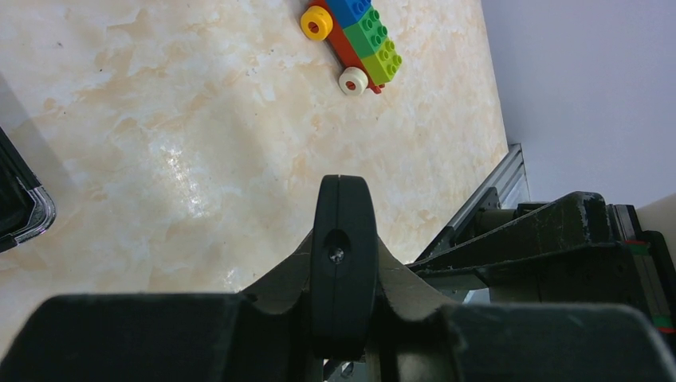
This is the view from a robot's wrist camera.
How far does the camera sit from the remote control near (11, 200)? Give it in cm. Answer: Maybe 14.5 cm.
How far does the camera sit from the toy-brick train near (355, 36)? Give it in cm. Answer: Maybe 31.0 cm.
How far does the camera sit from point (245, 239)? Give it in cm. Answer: Maybe 26.4 cm.
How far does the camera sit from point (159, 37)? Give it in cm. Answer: Maybe 22.3 cm.
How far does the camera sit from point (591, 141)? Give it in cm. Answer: Maybe 69.3 cm.
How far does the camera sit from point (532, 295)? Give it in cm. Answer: Maybe 16.0 cm.
